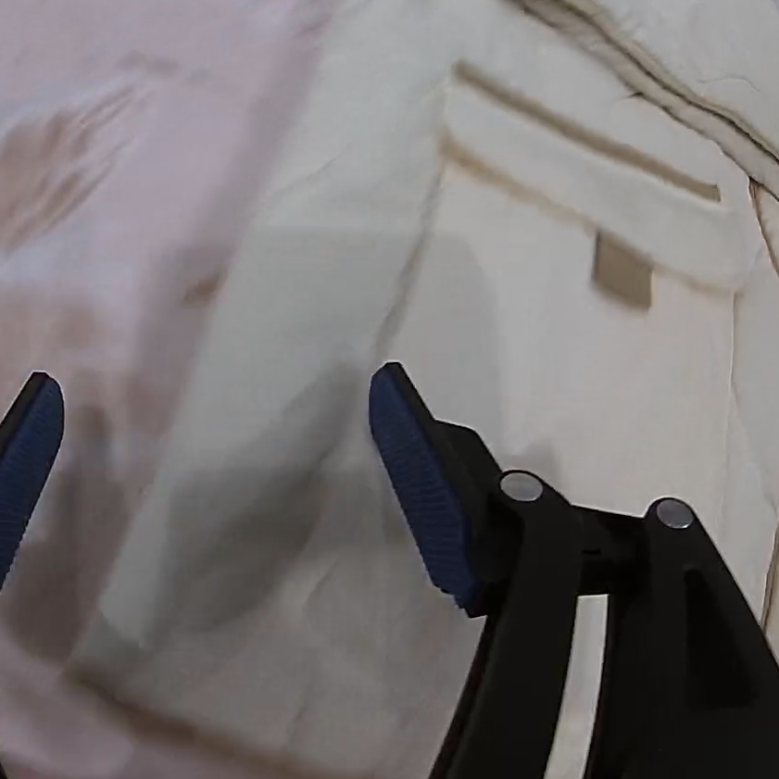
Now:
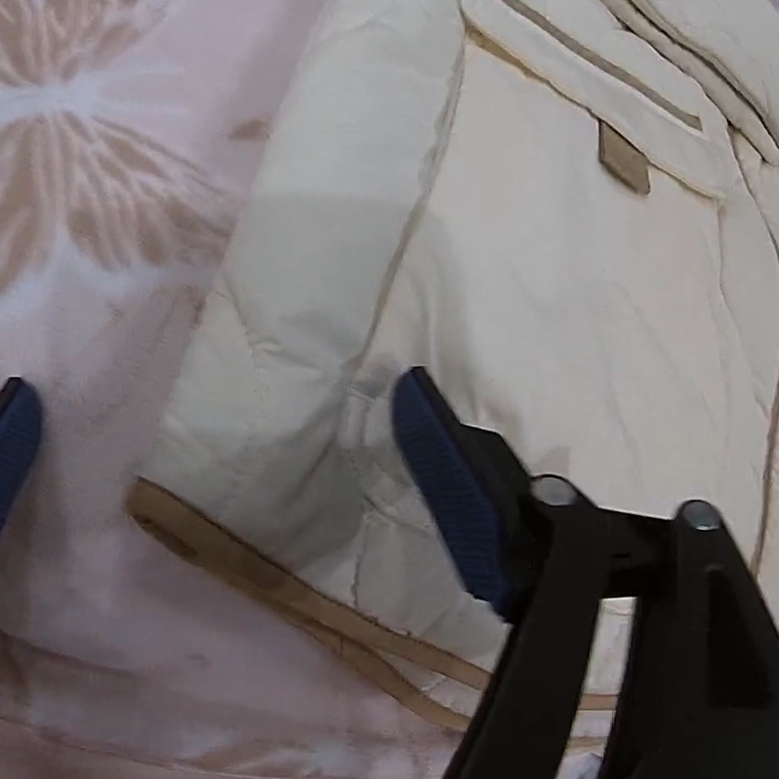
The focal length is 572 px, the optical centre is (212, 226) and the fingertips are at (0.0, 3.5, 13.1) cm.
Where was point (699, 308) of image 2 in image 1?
[700, 425]
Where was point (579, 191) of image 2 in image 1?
[567, 326]
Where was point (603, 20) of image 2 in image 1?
[610, 92]
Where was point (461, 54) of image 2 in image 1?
[437, 180]
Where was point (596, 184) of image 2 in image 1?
[588, 313]
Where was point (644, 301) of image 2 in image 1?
[630, 440]
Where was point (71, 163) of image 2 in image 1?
[27, 336]
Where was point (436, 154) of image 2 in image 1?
[400, 312]
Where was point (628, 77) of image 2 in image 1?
[637, 156]
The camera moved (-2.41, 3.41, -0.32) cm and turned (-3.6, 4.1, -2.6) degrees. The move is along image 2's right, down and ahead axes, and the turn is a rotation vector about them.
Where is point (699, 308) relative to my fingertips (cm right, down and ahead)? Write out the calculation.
In image 1: (700, 425)
Lens distortion: too large to triangulate
Depth by eye ~ 14.7 cm
Right of the camera ~ 17.4 cm
Down from the camera ~ 2.9 cm
Offset = (right, down, depth) - fingertips = (17.4, 2.9, 14.7) - (0.0, 3.5, 13.1) = (17.4, -0.6, 1.6) cm
Between the fingers? no
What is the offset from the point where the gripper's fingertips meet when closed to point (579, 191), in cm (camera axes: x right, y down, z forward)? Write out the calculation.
In image 1: (567, 326)
Lens distortion: too large to triangulate
Depth by eye ~ 14.9 cm
Right of the camera ~ 11.2 cm
Down from the camera ~ -1.1 cm
Offset = (right, down, depth) - fingertips = (11.2, -1.1, 14.9) - (0.0, 3.5, 13.1) = (11.2, -4.6, 1.8) cm
Between the fingers? no
